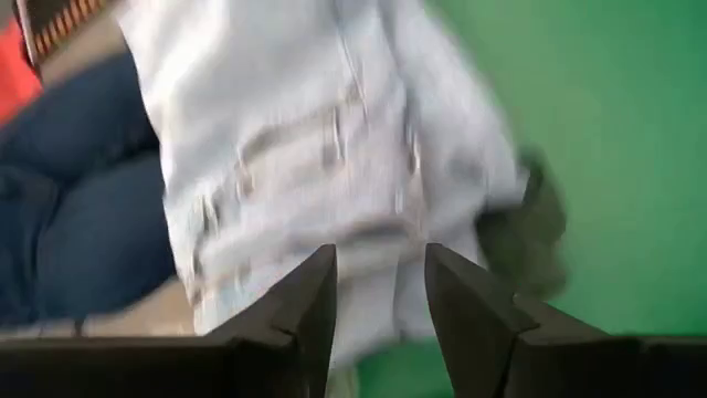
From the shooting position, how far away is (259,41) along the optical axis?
22.3cm

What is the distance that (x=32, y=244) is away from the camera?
1.795ft

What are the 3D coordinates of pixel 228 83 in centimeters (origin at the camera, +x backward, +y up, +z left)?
(-22.7, 7.4, 7.8)

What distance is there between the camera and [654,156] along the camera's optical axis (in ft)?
0.712

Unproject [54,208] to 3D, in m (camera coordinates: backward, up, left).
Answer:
(-0.542, -0.012, 0.453)

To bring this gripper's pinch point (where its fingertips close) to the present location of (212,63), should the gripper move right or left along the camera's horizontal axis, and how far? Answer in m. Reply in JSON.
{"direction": "left", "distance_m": 0.098}

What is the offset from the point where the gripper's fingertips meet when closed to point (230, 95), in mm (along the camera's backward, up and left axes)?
(-119, 85, 87)

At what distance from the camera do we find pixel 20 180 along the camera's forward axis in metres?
0.538

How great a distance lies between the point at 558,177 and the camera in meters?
0.237

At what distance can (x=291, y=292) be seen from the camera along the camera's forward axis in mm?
72

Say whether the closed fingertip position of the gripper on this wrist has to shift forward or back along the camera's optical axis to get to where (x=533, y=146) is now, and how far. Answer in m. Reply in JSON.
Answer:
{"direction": "forward", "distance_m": 0.135}

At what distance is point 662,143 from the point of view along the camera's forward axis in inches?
8.49

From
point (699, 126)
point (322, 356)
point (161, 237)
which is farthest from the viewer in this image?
point (161, 237)

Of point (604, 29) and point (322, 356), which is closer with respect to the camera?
point (322, 356)

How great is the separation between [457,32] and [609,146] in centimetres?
13.2

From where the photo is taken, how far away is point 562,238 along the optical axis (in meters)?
0.234

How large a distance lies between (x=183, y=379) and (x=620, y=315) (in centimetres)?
26.2

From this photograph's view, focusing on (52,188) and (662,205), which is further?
(52,188)

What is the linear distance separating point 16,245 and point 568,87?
0.739 m

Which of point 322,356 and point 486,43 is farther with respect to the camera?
point 486,43

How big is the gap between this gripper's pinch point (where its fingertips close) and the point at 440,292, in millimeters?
18

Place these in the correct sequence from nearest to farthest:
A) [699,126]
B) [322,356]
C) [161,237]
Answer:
[322,356], [699,126], [161,237]

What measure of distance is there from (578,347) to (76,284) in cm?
68.7

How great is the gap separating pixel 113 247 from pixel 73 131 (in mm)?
183

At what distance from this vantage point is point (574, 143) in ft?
0.769

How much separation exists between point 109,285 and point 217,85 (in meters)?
0.480

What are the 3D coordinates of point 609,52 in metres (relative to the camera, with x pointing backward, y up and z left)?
(-0.229, 0.095, -0.167)
